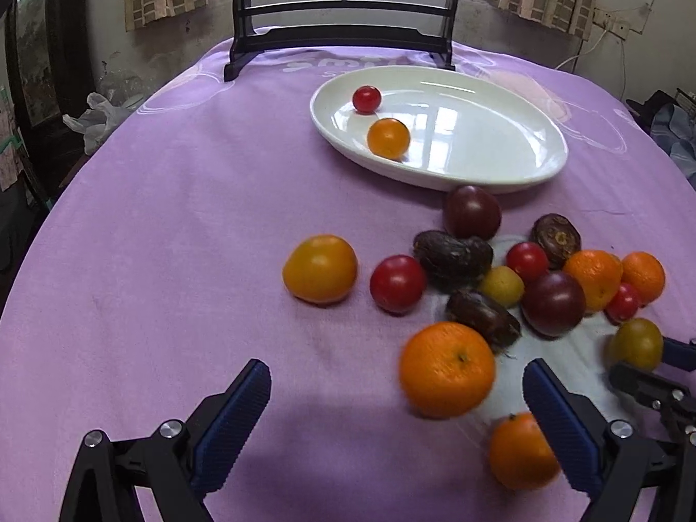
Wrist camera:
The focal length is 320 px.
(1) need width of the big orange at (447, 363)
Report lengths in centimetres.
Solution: 4.3 cm
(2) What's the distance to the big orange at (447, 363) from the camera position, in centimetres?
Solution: 12.8 cm
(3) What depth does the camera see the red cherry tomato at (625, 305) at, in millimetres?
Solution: 179 mm
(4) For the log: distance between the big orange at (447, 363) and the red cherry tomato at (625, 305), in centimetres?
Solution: 14.9 cm
